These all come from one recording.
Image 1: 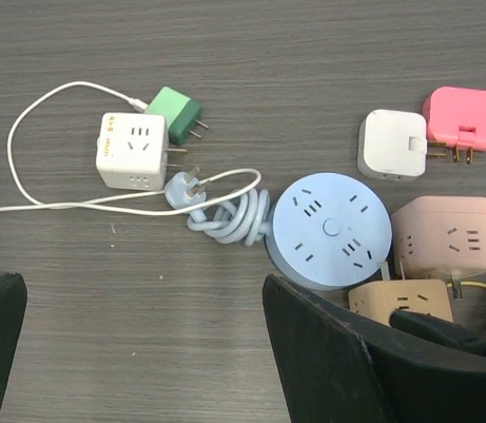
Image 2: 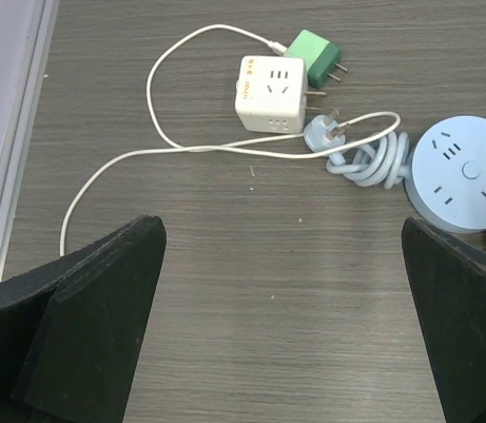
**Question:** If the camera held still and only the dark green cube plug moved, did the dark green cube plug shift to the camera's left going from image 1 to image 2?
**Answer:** no

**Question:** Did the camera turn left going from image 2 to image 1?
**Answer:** no

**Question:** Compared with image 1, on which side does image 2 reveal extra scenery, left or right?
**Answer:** left

